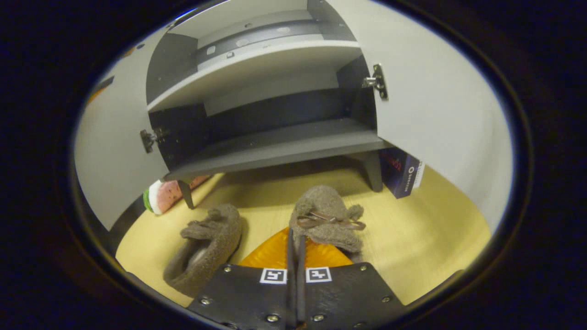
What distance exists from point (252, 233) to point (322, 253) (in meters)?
0.19

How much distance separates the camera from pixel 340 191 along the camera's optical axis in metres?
0.30

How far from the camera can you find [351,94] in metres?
0.34

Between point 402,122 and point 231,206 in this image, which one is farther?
point 231,206

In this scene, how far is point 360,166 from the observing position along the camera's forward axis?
14.79 inches

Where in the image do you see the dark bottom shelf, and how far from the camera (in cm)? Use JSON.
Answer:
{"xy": [279, 144], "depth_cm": 28.2}

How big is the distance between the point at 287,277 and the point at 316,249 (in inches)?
1.70

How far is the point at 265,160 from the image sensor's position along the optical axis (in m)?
0.23

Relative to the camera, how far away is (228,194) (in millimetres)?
377

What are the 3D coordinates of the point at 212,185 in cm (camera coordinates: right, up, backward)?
(-28.2, -6.7, -44.5)

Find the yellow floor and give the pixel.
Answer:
(427, 238)

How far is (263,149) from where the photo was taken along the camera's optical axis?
274 millimetres

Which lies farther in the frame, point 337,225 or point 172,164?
point 172,164

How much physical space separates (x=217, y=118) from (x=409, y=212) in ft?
2.12

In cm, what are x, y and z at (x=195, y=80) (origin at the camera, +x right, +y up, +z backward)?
(-17.7, 17.9, -17.1)

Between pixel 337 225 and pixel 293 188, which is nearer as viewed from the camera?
pixel 337 225

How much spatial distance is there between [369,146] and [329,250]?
0.18 meters

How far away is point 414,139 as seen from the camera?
123 mm

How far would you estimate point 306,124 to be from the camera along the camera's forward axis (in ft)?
1.42
